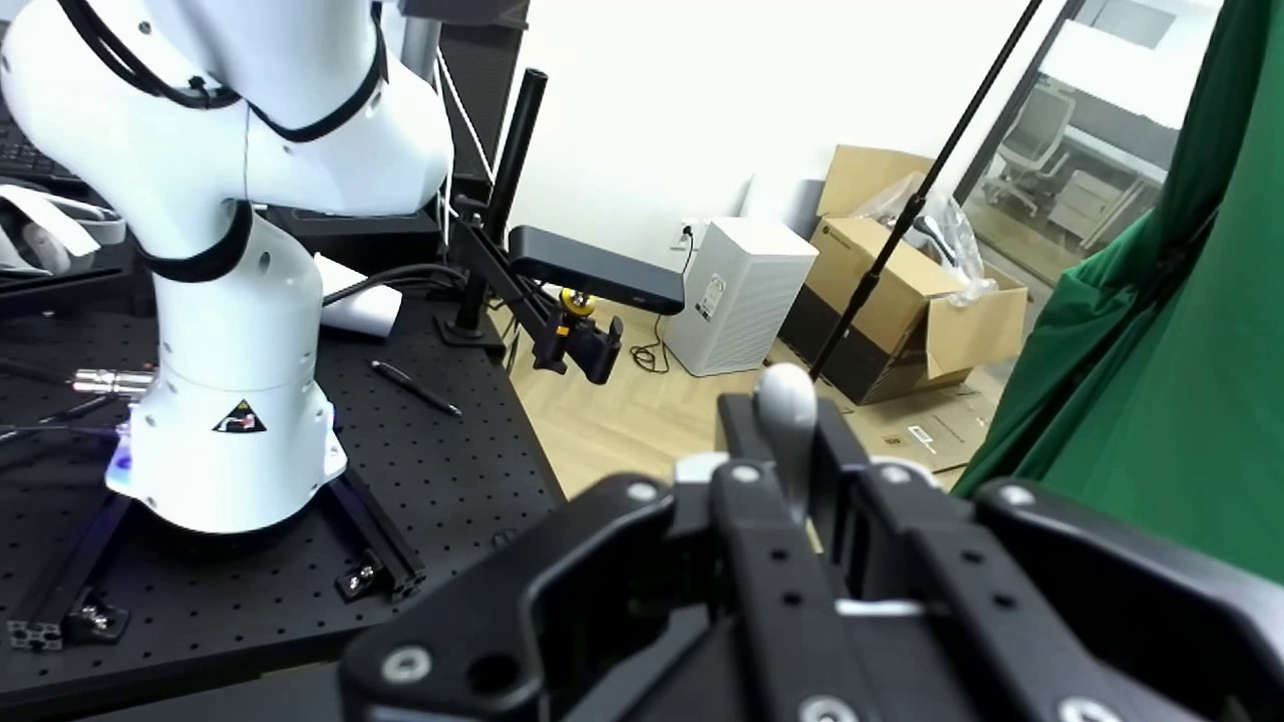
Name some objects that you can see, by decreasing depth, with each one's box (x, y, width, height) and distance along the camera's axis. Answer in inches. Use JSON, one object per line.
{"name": "office chair", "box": [983, 84, 92, 133], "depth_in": 150.4}
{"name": "clear plastic bag", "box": [854, 172, 143, 135], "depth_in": 116.3}
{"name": "cardboard box", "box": [847, 385, 147, 88], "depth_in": 106.7}
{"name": "cardboard box", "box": [780, 146, 247, 258], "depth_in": 98.7}
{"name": "white air purifier", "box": [665, 218, 153, 158], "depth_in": 91.1}
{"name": "black keyboard", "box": [0, 106, 84, 85], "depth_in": 39.1}
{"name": "white paper roll", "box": [314, 253, 88, 85], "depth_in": 35.8}
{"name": "green curtain", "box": [954, 0, 330, 582], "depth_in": 35.4}

